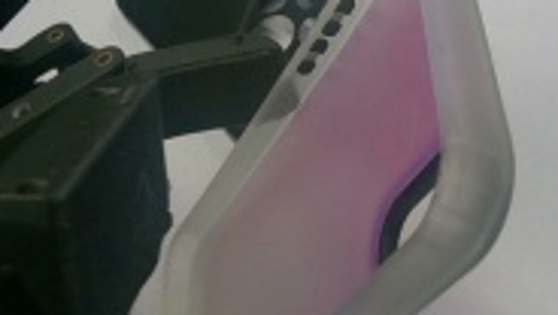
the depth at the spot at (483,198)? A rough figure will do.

0.07 m

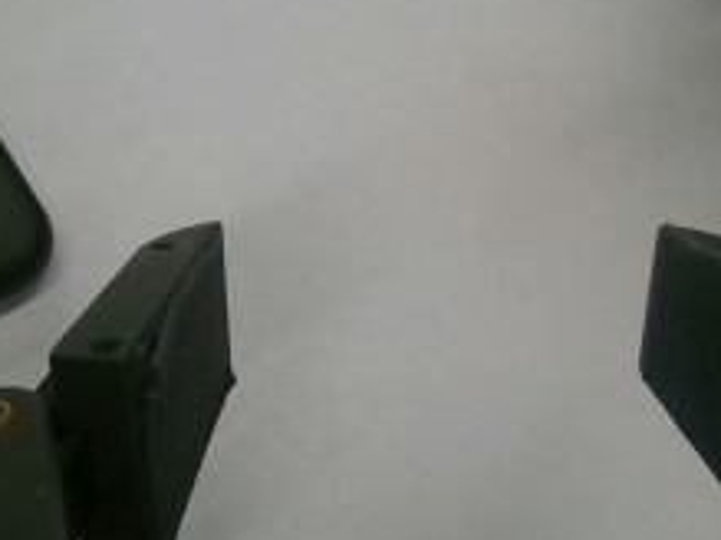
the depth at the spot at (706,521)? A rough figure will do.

0.20 m

